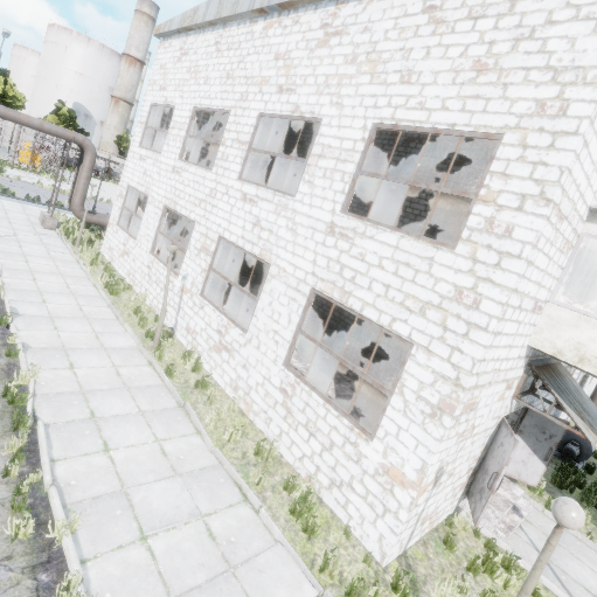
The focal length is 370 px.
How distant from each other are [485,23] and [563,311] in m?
5.76

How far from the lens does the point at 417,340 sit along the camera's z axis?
7.04 meters

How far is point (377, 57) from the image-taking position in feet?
26.7

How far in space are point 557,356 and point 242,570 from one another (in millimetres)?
7008

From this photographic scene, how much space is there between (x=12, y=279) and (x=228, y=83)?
10031 millimetres

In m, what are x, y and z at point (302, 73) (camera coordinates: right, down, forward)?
(0.09, -6.25, 9.85)

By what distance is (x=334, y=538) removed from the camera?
7317 mm

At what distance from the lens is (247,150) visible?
11.3m

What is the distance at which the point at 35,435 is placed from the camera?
707cm

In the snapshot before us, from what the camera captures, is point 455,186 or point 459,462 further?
point 455,186

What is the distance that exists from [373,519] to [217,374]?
5715 millimetres

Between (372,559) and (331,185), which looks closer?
(372,559)

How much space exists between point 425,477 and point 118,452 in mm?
5718

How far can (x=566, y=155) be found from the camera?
5599 mm

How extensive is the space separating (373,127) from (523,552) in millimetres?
10246

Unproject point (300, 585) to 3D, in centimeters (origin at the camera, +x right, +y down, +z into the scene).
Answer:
(3, 443, 620)

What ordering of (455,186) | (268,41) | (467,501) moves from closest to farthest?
(467,501) < (268,41) < (455,186)

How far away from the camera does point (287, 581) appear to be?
6.20 m

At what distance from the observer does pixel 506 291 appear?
606cm

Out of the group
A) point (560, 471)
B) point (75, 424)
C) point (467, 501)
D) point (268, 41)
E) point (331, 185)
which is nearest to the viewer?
point (75, 424)

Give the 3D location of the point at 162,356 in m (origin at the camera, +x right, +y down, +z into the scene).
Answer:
(-3.96, 1.65, 11.01)

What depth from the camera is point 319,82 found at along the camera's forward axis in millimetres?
9352

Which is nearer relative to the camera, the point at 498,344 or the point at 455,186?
the point at 498,344
